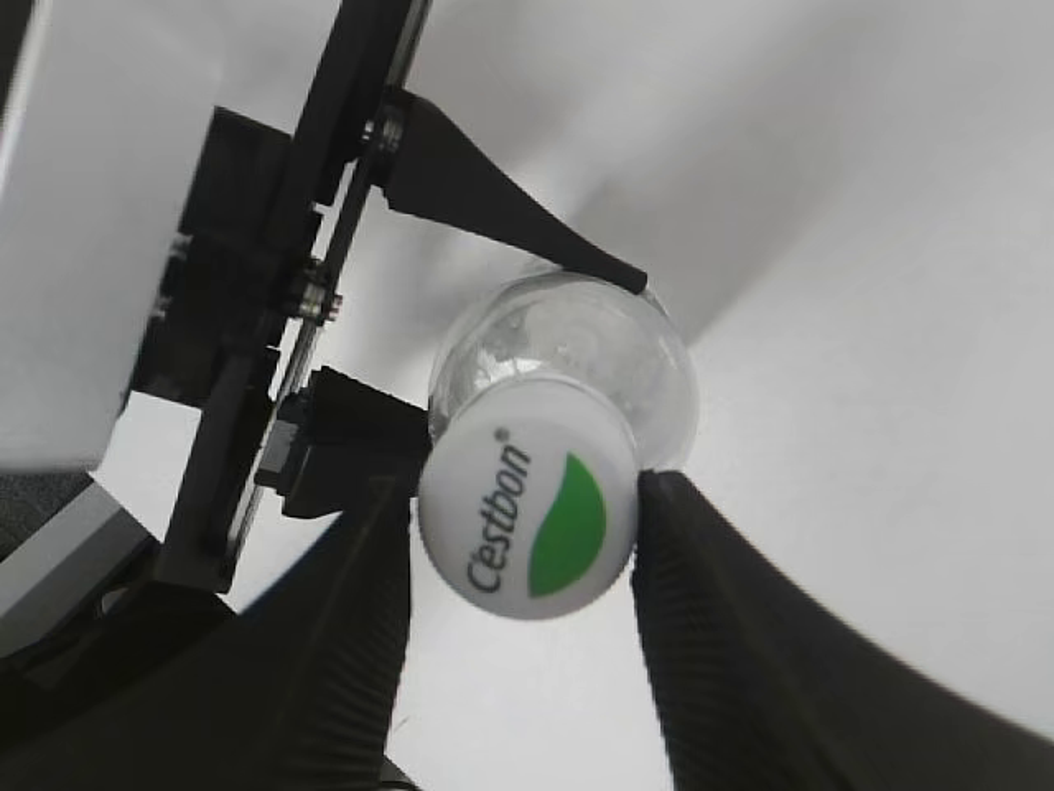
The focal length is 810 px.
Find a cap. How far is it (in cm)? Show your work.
Pixel: (529, 478)
Endpoints: (528, 379), (528, 618)
Apparent size = 618 - 379 = 239 px
Actual size ~ 3.3 cm
Depth = focal length * actual size / apparent size = 810 * 3.3 / 239 = 11.2 cm
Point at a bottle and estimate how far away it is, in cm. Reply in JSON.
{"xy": [565, 394], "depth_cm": 11.7}
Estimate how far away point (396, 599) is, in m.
0.109
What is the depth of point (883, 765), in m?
0.056
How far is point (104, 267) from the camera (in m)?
0.104
